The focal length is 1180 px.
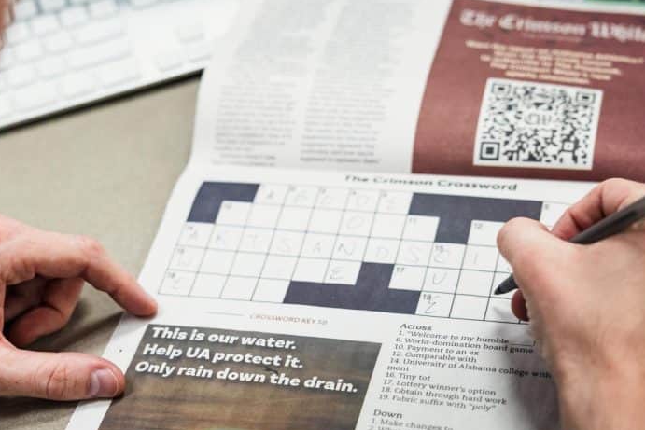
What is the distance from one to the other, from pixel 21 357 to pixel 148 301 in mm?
94

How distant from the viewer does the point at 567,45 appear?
3.07ft

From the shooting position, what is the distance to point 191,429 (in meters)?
0.69

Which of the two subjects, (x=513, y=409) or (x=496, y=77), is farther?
(x=496, y=77)

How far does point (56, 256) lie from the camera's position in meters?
0.76

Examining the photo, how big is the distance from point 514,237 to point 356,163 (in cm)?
18

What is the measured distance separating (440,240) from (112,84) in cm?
34

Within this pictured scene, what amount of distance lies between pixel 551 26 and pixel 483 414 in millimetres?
397

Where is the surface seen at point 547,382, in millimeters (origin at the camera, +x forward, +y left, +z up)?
(688, -128, -96)

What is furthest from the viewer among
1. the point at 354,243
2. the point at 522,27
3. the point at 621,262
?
the point at 522,27

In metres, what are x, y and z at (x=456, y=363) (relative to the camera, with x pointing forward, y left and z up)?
(0.71, -0.08, -0.09)

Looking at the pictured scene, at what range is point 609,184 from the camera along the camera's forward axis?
2.35 ft

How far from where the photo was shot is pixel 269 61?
3.09 ft

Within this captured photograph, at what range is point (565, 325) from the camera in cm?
66

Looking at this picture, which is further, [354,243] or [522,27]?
[522,27]

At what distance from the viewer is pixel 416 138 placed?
0.86 meters

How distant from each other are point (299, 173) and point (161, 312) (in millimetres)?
159

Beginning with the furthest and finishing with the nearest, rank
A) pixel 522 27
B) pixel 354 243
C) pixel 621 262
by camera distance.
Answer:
pixel 522 27
pixel 354 243
pixel 621 262

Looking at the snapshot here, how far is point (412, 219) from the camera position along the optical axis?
812 millimetres

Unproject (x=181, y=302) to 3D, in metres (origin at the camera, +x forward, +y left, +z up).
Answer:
(0.78, 0.09, -0.06)

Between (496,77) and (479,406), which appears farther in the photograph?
(496,77)

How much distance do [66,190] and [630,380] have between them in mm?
457

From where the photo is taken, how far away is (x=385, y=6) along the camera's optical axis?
0.99m
